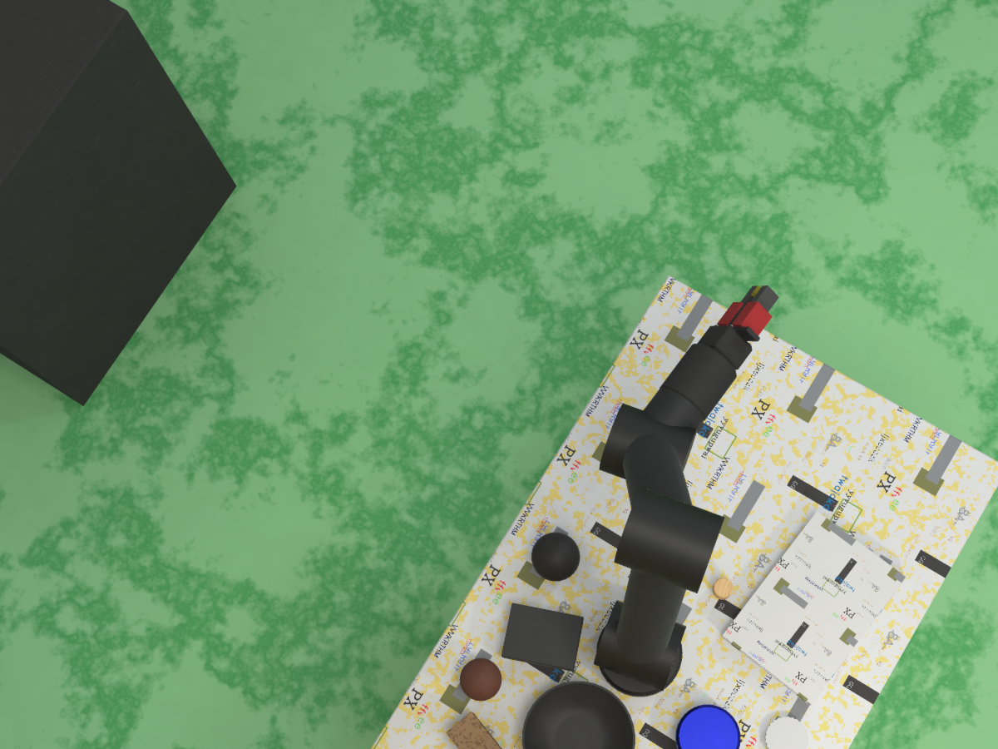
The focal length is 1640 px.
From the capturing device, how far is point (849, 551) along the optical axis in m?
2.217

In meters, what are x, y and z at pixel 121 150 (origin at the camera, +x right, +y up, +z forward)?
(-0.619, 0.368, 2.684)

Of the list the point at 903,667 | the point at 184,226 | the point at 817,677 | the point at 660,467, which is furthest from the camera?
the point at 184,226

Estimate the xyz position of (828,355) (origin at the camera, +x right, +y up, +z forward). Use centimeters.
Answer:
(60.4, 3.4, 299.7)

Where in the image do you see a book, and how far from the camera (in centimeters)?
[813, 607], 220.1 centimeters

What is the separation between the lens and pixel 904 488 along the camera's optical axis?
2.255 m

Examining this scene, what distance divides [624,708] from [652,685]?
0.103 meters

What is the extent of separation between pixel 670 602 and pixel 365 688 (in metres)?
1.175

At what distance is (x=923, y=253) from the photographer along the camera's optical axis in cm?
303.4

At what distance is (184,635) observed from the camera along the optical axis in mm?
2953

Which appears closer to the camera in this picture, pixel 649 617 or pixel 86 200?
pixel 649 617

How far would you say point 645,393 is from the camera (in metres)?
2.317

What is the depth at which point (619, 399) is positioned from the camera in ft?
7.604

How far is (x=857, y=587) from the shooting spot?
7.229ft

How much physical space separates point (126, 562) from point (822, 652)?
1377mm

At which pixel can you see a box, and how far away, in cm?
(542, 637), 221.1 cm

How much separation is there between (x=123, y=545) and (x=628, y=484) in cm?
140.6

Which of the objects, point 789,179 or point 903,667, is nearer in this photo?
point 903,667

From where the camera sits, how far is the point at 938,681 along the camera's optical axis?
2835 millimetres
